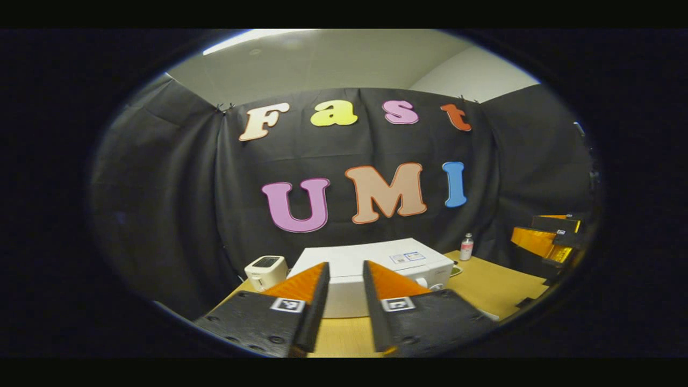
Can you tell how far the point at x=475, y=245 is from the camera, in centimeters? Leave out the unit.
Answer:
67.9
What's the length of the vector from the point at x=303, y=171 to the point at x=475, y=245, in centimeters? Leave out the unit.
Answer:
96.1
I'm wondering how far the point at x=450, y=239 is from the point at x=289, y=161. I need it in centimeters. Leave out the unit.
Answer:
86.6
Find the distance between the point at x=450, y=239 and the camera. I need it in centimeters. Leave out the unit.
Answer:
70.5
Find the depth of the point at x=477, y=254. I need it in centimeters. Leave out the unit.
Answer:
65.4
